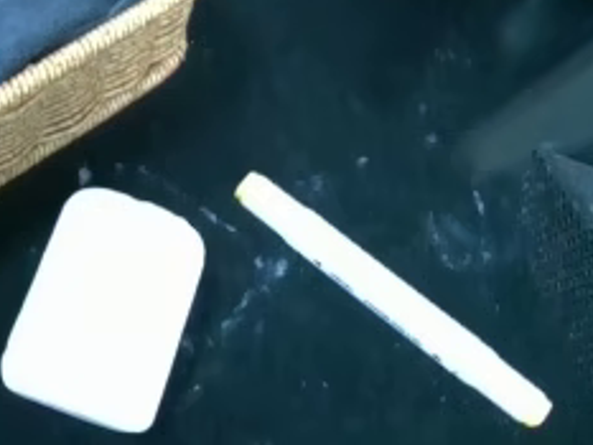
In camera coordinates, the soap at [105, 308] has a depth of 29.9 centimetres.
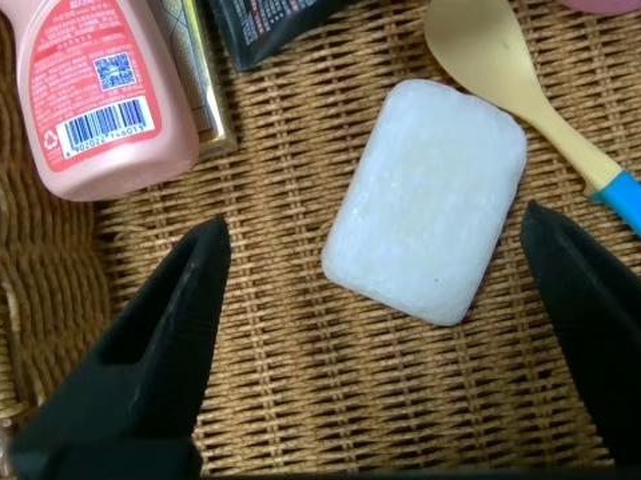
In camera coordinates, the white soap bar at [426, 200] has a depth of 15.5 centimetres.
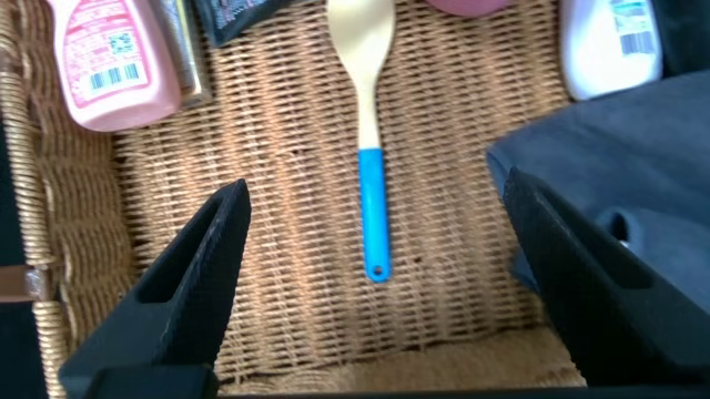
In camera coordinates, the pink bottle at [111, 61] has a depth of 17.4 centimetres.
